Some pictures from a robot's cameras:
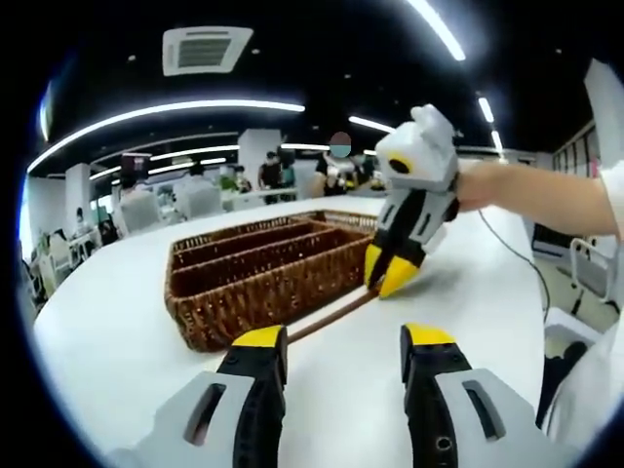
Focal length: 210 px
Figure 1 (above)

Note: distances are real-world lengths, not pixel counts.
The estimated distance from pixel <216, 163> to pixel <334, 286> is four hundred fifty-one centimetres.
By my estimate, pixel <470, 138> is three hundred eight centimetres from the camera.
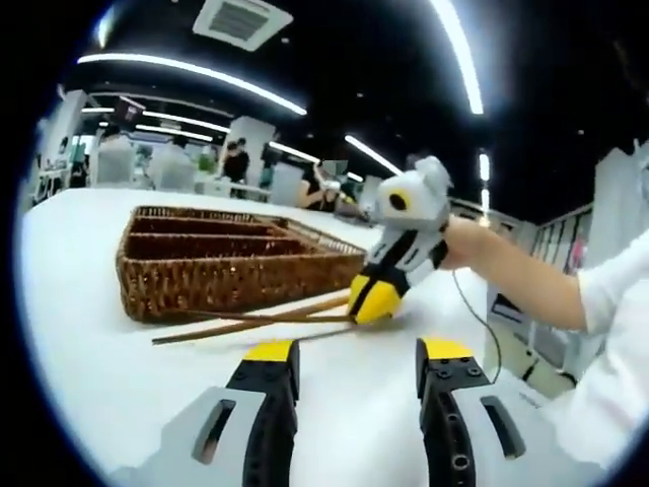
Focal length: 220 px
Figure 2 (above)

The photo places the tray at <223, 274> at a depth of seventeen centimetres.
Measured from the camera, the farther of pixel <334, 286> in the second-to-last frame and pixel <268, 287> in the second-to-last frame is pixel <334, 286> in the second-to-last frame.
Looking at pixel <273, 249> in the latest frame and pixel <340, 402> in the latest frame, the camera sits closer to pixel <340, 402> in the latest frame.
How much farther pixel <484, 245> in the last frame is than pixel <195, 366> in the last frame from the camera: fifteen centimetres.
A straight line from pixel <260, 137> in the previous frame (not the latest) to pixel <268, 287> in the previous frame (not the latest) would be four hundred five centimetres long.
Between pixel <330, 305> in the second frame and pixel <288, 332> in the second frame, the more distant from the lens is pixel <330, 305> in the second frame.
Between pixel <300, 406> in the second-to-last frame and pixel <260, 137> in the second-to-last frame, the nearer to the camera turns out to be pixel <300, 406> in the second-to-last frame.
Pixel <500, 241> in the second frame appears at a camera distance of twenty-four centimetres.
